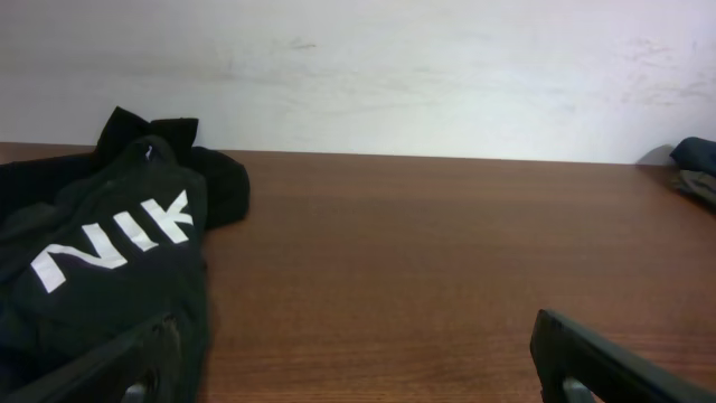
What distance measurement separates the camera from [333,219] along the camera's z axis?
0.448 m

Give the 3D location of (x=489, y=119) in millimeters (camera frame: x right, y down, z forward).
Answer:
(220, -140, 611)

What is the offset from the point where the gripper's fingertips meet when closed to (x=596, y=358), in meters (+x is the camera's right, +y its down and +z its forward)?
(0.048, -0.003, -0.025)

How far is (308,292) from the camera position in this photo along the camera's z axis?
1.113ft

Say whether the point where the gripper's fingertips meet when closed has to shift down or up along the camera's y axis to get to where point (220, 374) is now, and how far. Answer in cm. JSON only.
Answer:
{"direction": "down", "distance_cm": 9.1}

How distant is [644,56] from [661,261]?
352mm

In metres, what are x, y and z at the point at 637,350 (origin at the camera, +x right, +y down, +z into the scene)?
(0.234, 0.125, 0.302)

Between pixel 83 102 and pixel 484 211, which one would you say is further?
pixel 83 102

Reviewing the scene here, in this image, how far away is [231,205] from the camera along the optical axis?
44.2cm

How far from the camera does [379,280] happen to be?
1.177 ft

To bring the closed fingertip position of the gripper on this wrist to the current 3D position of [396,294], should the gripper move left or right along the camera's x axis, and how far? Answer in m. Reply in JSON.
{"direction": "right", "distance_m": 0.037}

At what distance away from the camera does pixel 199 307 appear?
0.977 ft

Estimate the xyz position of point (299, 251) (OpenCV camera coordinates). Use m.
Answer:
(-0.064, 0.053, 0.392)

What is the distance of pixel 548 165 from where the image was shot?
0.637 meters

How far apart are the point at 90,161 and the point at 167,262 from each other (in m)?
0.303

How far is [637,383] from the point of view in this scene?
61 millimetres

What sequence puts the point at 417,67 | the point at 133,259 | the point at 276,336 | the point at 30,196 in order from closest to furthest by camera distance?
the point at 276,336 → the point at 133,259 → the point at 30,196 → the point at 417,67

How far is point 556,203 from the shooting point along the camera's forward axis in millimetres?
521

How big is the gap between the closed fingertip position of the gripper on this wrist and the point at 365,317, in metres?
0.232

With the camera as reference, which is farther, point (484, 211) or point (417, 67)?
point (417, 67)

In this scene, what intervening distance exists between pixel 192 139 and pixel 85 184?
0.187m

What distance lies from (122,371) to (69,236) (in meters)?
0.361

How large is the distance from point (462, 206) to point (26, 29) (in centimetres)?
66.0

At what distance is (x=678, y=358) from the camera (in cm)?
29.9

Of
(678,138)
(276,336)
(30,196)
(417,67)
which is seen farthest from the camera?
(678,138)

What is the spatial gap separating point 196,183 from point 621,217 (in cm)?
56.7

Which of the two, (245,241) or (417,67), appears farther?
(417,67)
